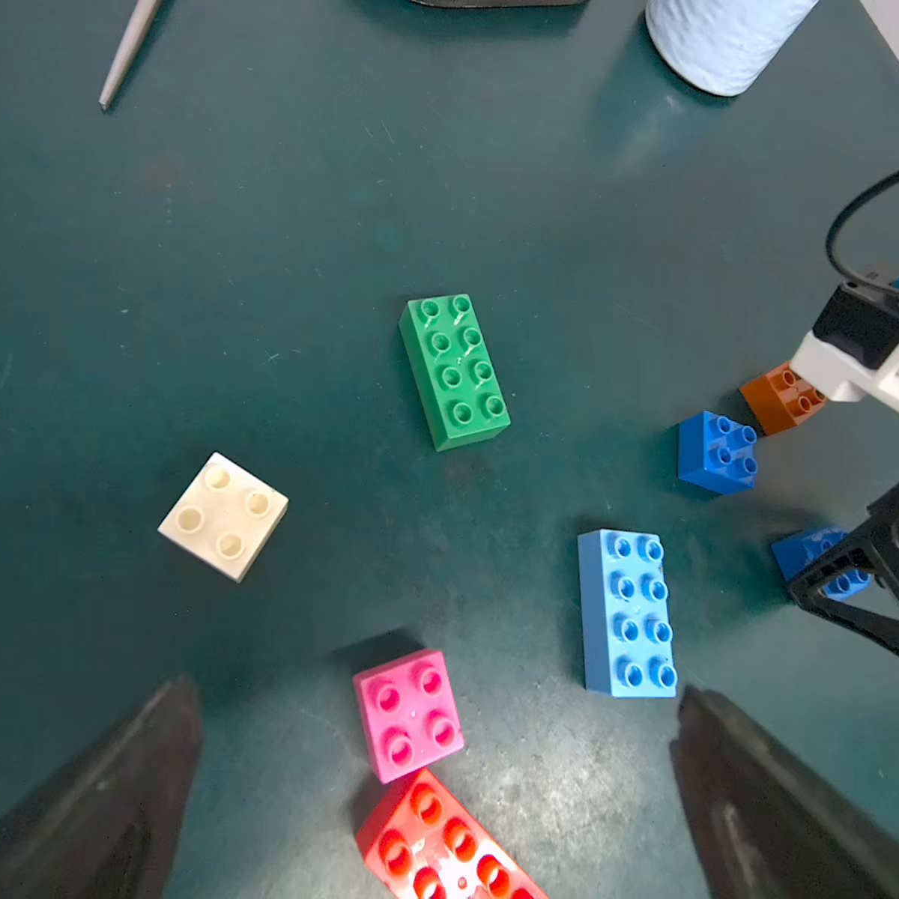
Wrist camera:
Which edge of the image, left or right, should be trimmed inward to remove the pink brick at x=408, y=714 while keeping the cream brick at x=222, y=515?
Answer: right
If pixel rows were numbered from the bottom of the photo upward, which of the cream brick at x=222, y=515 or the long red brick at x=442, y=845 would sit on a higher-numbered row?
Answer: the cream brick
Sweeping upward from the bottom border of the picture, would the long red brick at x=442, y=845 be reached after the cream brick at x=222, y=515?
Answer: no
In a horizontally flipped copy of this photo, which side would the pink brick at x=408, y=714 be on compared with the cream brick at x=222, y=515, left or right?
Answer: left
